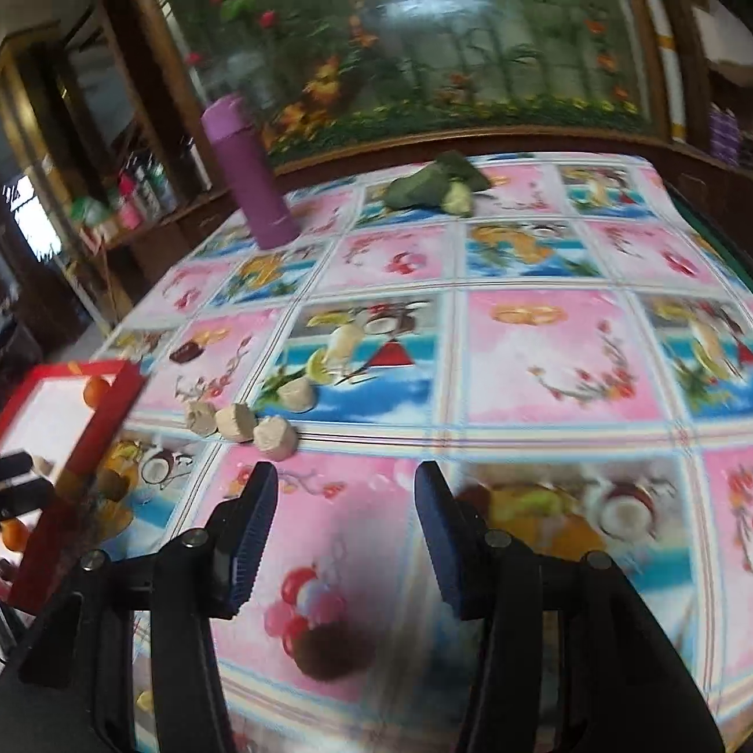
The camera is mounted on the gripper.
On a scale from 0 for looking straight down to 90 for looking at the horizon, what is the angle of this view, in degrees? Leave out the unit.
47
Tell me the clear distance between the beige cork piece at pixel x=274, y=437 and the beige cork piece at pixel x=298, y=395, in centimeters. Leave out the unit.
2.1
